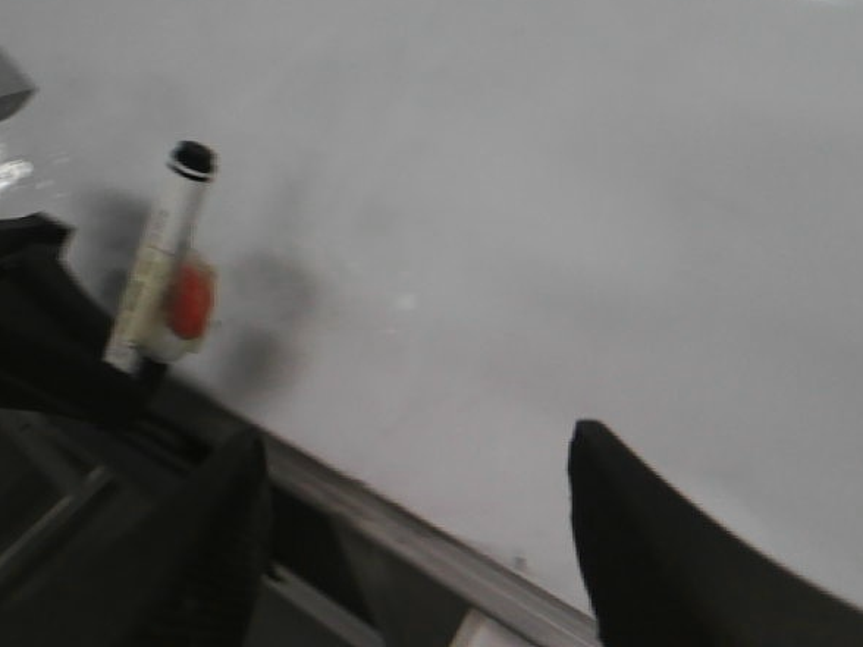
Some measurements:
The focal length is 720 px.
> Find the left/right offset of the marker at pixel (x=162, y=273) relative to the tips of the gripper. Answer in a sentence.
I'd say 3.6 inches left.
> How far is the marker at pixel (x=162, y=273) in front of your fingers, counting only the direction they point? Tell me briefly.
6.1 inches from the fingertips.
